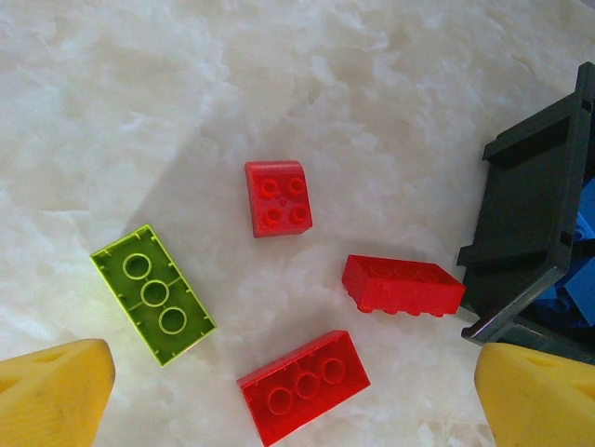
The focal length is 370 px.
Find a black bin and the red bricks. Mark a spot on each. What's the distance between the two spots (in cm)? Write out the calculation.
Black bin: pixel (534, 213), depth ≈ 21.9 cm
Red bricks: pixel (278, 196), depth ≈ 21.1 cm
Difference across the image ≈ 15.4 cm
Depth difference = 21.9 - 21.1 = 0.8 cm
Straight-line distance = √(difference across the image² + depth difference²) = √(15.4² + 0.8²) = 15.4 cm
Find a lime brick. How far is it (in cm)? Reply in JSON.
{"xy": [153, 294], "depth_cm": 18.4}
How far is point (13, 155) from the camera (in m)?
0.195
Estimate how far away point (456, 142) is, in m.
0.284
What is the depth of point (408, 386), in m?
0.227
